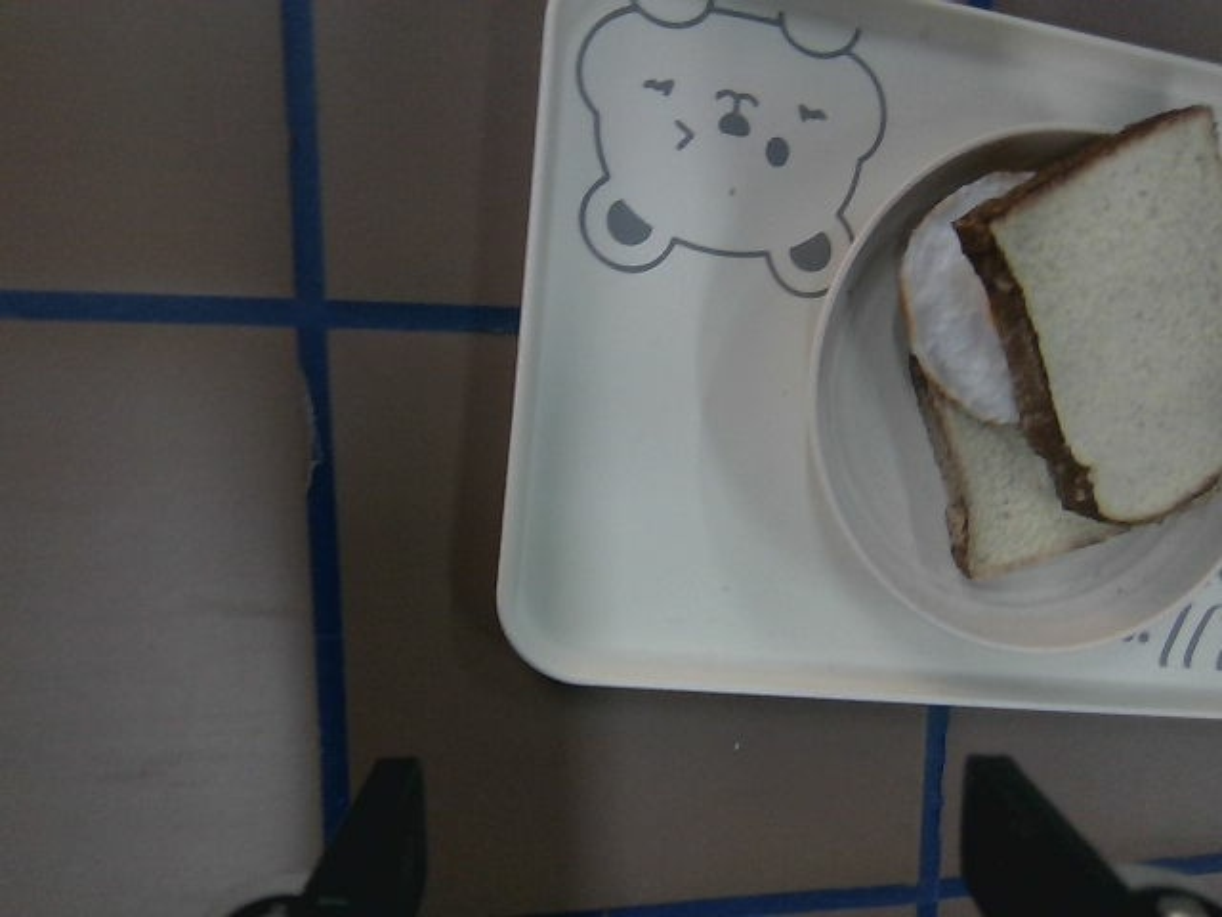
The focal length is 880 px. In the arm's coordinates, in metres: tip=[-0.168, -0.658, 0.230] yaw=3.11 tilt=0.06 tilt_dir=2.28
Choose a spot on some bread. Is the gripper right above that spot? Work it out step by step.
Bread: at (1096, 258)
Where the gripper would land: (629, 542)
Gap right in the image ≈ 0.151 m
Gap up in the image ≈ 0.102 m
Image right, in the arm's axes = (cos(yaw), sin(yaw)) = (cos(3.11), sin(3.11)) = (-1.000, 0.032)
Image up, in the arm's axes = (-sin(yaw), cos(yaw)) = (-0.032, -1.000)
Move = gap right · image right + gap up · image up = 0.151 · (-1.000, 0.032) + 0.102 · (-0.032, -1.000) = (-0.154, -0.097) m
New position = tip + move = (-0.168, -0.658) + (-0.154, -0.097) = (-0.322, -0.755) m
Length of the move = √((-0.154)² + (-0.097)²) = 0.182 m
Lined up (within 0.02 m)? 0.182 ≥ 0.02, so no
